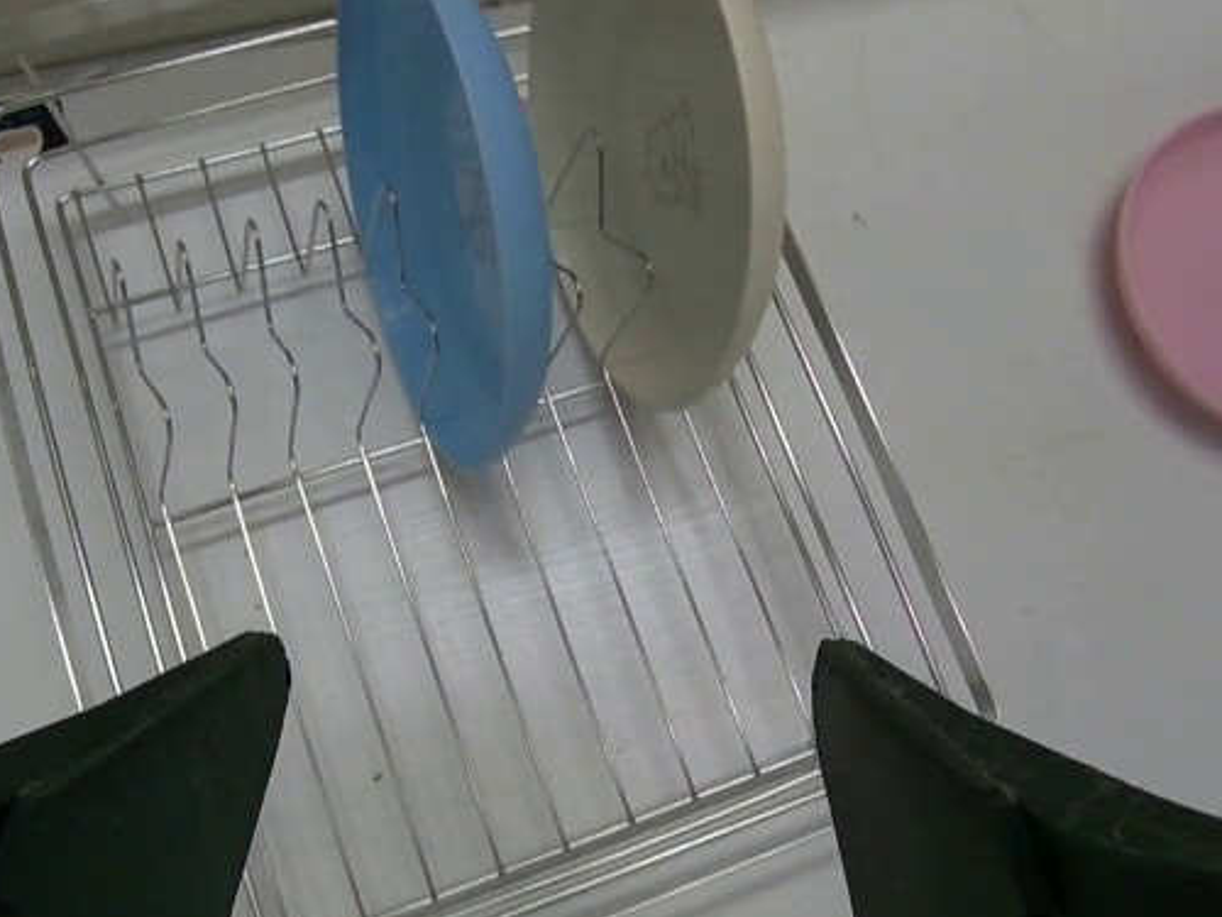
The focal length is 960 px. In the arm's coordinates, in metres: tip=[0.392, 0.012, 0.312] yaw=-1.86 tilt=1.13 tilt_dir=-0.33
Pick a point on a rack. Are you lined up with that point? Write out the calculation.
Rack: pixel (551, 646)
Spot straight below the gripper: (518, 747)
Offset right in the image: about 0.014 m
Offset up in the image: about 0.046 m
Image right, in the arm's axes = (cos(yaw), sin(yaw)) = (cos(-1.86), sin(-1.86)) = (-0.285, -0.958)
Image up, in the arm's axes = (-sin(yaw), cos(yaw)) = (0.958, -0.285)
Move = offset right * image right + offset up * image up = 0.014 * (-0.285, -0.958) + 0.046 * (0.958, -0.285) = (0.040, -0.027) m
New position = tip + move = (0.392, 0.012) + (0.040, -0.027) = (0.432, -0.015) m
Distance to move = sqrt(0.040^2 + (-0.027)^2) = 0.048 m
Lined up (within 0.02 m)? 0.048 >= 0.02, so no
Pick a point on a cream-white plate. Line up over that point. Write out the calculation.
Cream-white plate: pixel (658, 138)
Spot straight below the gripper: (518, 747)
Offset right in the image: about 0.047 m
Offset up in the image: about 0.223 m
Image right, in the arm's axes = (cos(yaw), sin(yaw)) = (cos(-1.86), sin(-1.86)) = (-0.285, -0.958)
Image up, in the arm's axes = (-sin(yaw), cos(yaw)) = (0.958, -0.285)
Move = offset right * image right + offset up * image up = 0.047 * (-0.285, -0.958) + 0.223 * (0.958, -0.285) = (0.200, -0.109) m
New position = tip + move = (0.392, 0.012) + (0.200, -0.109) = (0.592, -0.097) m
Distance to move = sqrt(0.200^2 + (-0.109)^2) = 0.228 m
Already lined up (within 0.02 m)? 0.228 >= 0.02, so no
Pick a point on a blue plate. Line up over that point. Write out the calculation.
Blue plate: pixel (441, 162)
Spot straight below the gripper: (518, 747)
Offset right in the image: about -0.035 m
Offset up in the image: about 0.209 m
Image right, in the arm's axes = (cos(yaw), sin(yaw)) = (cos(-1.86), sin(-1.86)) = (-0.285, -0.958)
Image up, in the arm's axes = (-sin(yaw), cos(yaw)) = (0.958, -0.285)
Move = offset right * image right + offset up * image up = -0.035 * (-0.285, -0.958) + 0.209 * (0.958, -0.285) = (0.210, -0.026) m
New position = tip + move = (0.392, 0.012) + (0.210, -0.026) = (0.602, -0.014) m
Distance to move = sqrt(0.210^2 + (-0.026)^2) = 0.212 m
Already lined up (within 0.02 m)? 0.212 >= 0.02, so no
